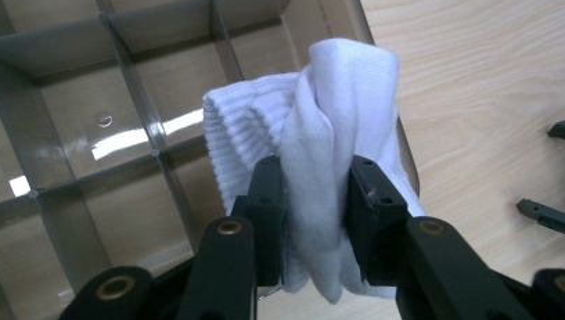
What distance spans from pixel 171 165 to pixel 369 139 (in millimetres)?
140

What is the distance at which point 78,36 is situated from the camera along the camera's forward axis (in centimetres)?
16.6

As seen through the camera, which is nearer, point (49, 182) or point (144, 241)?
point (49, 182)

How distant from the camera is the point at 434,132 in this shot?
0.861ft

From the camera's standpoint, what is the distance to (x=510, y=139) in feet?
0.932

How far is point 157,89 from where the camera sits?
0.208m

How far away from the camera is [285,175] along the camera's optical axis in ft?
0.307

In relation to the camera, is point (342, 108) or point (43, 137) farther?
point (43, 137)

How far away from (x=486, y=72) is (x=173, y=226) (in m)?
0.304

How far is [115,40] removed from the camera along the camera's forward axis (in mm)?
165

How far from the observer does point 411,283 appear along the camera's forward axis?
0.069 meters

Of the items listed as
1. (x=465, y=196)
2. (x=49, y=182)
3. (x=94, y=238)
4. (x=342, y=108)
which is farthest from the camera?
(x=465, y=196)

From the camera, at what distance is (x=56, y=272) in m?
0.188

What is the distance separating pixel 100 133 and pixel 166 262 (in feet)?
0.318

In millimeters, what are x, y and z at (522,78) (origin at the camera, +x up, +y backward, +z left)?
(80, -290, -235)

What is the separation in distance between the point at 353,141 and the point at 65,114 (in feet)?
0.630

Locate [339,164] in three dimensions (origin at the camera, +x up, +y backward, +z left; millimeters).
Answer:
(-1, -94, -18)

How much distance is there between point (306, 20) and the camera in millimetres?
202

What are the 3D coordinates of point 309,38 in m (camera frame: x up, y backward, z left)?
(0.085, -0.209, -0.019)

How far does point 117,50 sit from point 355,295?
0.236m

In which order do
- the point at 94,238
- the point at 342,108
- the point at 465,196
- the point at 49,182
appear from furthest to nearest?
the point at 465,196 > the point at 94,238 > the point at 49,182 > the point at 342,108

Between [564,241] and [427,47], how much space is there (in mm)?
241

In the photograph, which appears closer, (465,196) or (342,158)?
(342,158)
